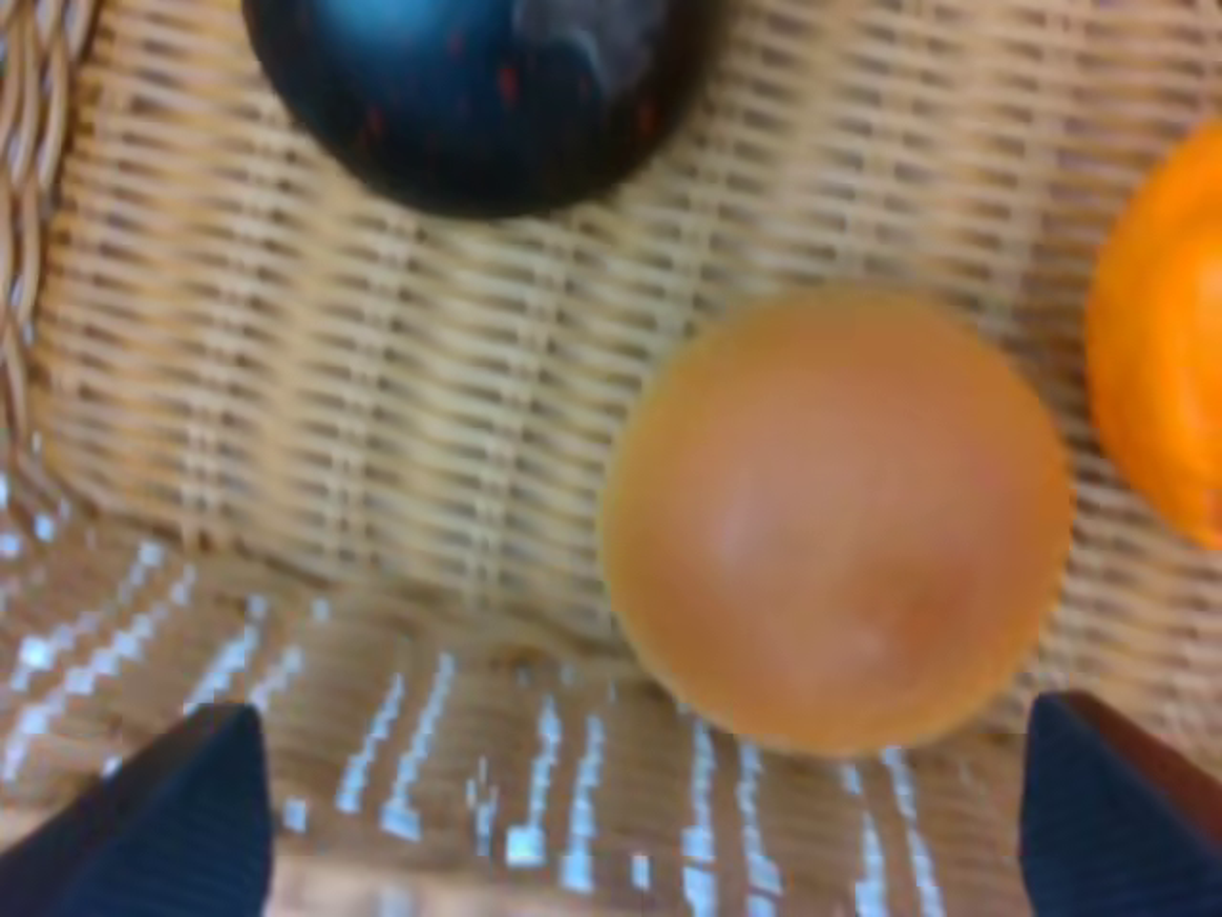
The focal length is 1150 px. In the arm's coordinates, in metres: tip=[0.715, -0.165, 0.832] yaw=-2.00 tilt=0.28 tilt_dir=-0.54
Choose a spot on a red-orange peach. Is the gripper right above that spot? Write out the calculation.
Red-orange peach: pixel (841, 518)
Spot straight below the gripper: (620, 588)
Offset right in the image ≈ 0.027 m
Offset up in the image ≈ 0.021 m
Image right, in the arm's axes = (cos(yaw), sin(yaw)) = (cos(-2.00), sin(-2.00)) = (-0.416, -0.909)
Image up, in the arm's axes = (-sin(yaw), cos(yaw)) = (0.909, -0.416)
Move = offset right * image right + offset up * image up = 0.027 * (-0.416, -0.909) + 0.021 * (0.909, -0.416) = (0.008, -0.033) m
Target = tip + move = (0.715, -0.165) + (0.008, -0.033) = (0.723, -0.198) m
Length of the move = sqrt(0.008^2 + (-0.033)^2) = 0.034 m
Lined up (within 0.02 m)? 0.034 >= 0.02, so no
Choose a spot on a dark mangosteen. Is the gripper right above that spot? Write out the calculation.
Dark mangosteen: pixel (480, 98)
Spot straight below the gripper: (620, 588)
Offset right in the image ≈ -0.019 m
Offset up in the image ≈ 0.072 m
Image right, in the arm's axes = (cos(yaw), sin(yaw)) = (cos(-2.00), sin(-2.00)) = (-0.416, -0.909)
Image up, in the arm's axes = (-sin(yaw), cos(yaw)) = (0.909, -0.416)
Move = offset right * image right + offset up * image up = -0.019 * (-0.416, -0.909) + 0.072 * (0.909, -0.416) = (0.073, -0.013) m
Target = tip + move = (0.715, -0.165) + (0.073, -0.013) = (0.788, -0.178) m
Length of the move = sqrt(0.073^2 + (-0.013)^2) = 0.074 m
Lined up (within 0.02 m)? 0.074 >= 0.02, so no
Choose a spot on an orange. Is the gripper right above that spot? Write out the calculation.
Orange: pixel (1165, 365)
Spot straight below the gripper: (620, 588)
Offset right in the image ≈ 0.068 m
Offset up in the image ≈ 0.040 m
Image right, in the arm's axes = (cos(yaw), sin(yaw)) = (cos(-2.00), sin(-2.00)) = (-0.416, -0.909)
Image up, in the arm's axes = (-sin(yaw), cos(yaw)) = (0.909, -0.416)
Move = offset right * image right + offset up * image up = 0.068 * (-0.416, -0.909) + 0.040 * (0.909, -0.416) = (0.008, -0.078) m
Target = tip + move = (0.715, -0.165) + (0.008, -0.078) = (0.723, -0.243) m
Length of the move = sqrt(0.008^2 + (-0.078)^2) = 0.078 m
Lined up (within 0.02 m)? 0.078 >= 0.02, so no
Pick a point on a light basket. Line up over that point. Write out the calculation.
Light basket: pixel (289, 383)
Spot straight below the gripper: (620, 588)
Offset right in the image ≈ -0.056 m
Offset up in the image ≈ 0.037 m
Image right, in the arm's axes = (cos(yaw), sin(yaw)) = (cos(-2.00), sin(-2.00)) = (-0.416, -0.909)
Image up, in the arm's axes = (-sin(yaw), cos(yaw)) = (0.909, -0.416)
Move = offset right * image right + offset up * image up = -0.056 * (-0.416, -0.909) + 0.037 * (0.909, -0.416) = (0.057, 0.036) m
Target = tip + move = (0.715, -0.165) + (0.057, 0.036) = (0.772, -0.129) m
Length of the move = sqrt(0.057^2 + 0.036^2) = 0.067 m
Lined up already (within 0.02 m)? 0.067 >= 0.02, so no
